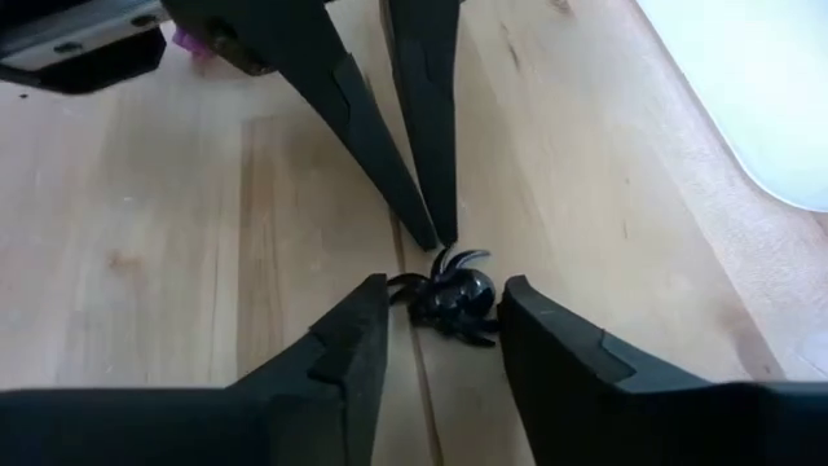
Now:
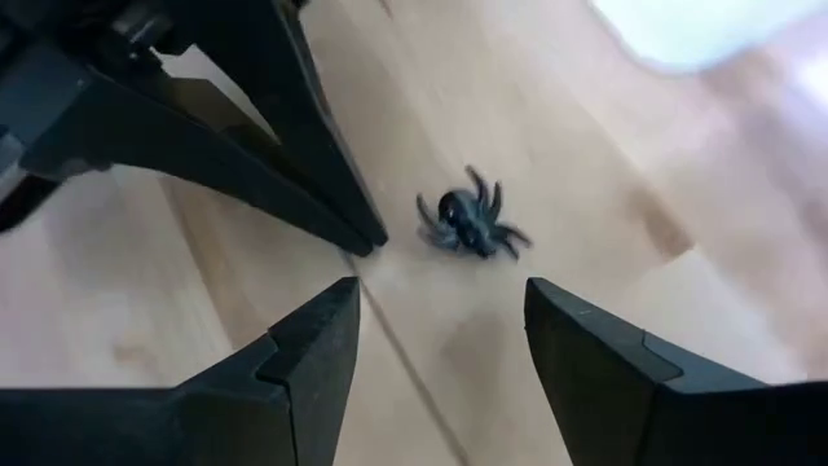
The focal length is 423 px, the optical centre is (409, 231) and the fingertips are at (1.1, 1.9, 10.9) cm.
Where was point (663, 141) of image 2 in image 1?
[766, 265]
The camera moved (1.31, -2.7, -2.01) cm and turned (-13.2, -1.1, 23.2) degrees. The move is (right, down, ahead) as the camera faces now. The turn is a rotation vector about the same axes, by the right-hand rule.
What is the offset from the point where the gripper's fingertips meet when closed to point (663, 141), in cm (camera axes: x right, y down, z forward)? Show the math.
Same point in image 1: (766, 265)
Lens distortion: small
Without the rotation = (766, 265) rotated by (13.2, 1.1, -23.2) degrees = (761, 14)
Shift in y = 14 - 141 = -127 px
Pixels from centre = 14 - 231 = -217 px
Depth = (focal length · move down - pixels from centre · move ahead) / shift = (423 · (-2.7) - (-217) · (-2.01)) / (-127) = (-1142.1 - 436.17) / (-127) = -1578.27 / (-127) = 12.4 cm
Right of the camera = (x - centre x) · depth / focal length = (663 - 409) · 12.4 / 423 = 7.4 cm
Down from the camera = (y - centre y) · depth / focal length = (141 - 231) · 12.4 / 423 = -2.6 cm
From the fingertips = (right, down, depth) - fingertips = (7.4, -2.6, 12.4) - (1.1, 1.9, 10.9) = (6.3, -4.5, 1.5) cm
Between the fingers? no
